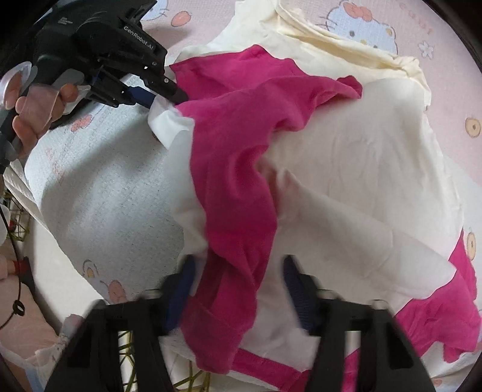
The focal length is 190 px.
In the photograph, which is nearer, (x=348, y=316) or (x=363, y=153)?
(x=348, y=316)

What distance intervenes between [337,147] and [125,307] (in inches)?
7.67

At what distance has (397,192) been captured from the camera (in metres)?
0.14

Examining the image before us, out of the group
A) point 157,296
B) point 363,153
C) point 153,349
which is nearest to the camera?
point 153,349

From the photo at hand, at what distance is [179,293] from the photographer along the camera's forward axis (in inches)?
3.10

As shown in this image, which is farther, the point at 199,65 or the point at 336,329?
the point at 199,65

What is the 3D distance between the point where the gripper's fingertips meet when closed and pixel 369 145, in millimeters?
168

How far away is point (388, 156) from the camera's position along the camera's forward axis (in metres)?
0.15

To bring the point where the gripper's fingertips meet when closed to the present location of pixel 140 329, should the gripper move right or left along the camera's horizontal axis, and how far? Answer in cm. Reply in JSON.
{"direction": "left", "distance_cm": 3.7}

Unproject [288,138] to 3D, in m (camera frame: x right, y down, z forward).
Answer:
(0.043, -0.058, 0.152)

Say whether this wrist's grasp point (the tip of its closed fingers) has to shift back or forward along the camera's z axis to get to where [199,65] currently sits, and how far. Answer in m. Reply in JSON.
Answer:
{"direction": "forward", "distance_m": 0.045}

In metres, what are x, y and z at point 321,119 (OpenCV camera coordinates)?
(0.080, -0.082, 0.153)

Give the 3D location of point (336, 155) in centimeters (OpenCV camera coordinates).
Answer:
(8.8, -4.5, 14.9)

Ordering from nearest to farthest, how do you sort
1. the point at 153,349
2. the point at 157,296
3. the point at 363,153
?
the point at 153,349, the point at 157,296, the point at 363,153

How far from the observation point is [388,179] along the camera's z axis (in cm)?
14.3

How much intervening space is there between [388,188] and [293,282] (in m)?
0.14

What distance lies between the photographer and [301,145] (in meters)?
0.15

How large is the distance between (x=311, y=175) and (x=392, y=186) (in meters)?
0.10

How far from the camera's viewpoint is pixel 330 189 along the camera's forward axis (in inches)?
5.60

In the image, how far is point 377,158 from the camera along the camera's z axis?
14.9 centimetres

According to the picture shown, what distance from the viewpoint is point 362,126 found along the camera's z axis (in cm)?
15.7

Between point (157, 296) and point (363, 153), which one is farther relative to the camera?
point (363, 153)

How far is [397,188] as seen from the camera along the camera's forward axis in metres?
0.14

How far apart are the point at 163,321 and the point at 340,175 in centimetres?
16.4

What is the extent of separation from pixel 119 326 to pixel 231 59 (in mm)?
264

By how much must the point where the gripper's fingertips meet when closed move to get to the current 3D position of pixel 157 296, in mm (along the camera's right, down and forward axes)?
(-38, 5, -59)

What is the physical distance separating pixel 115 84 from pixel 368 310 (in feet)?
0.68
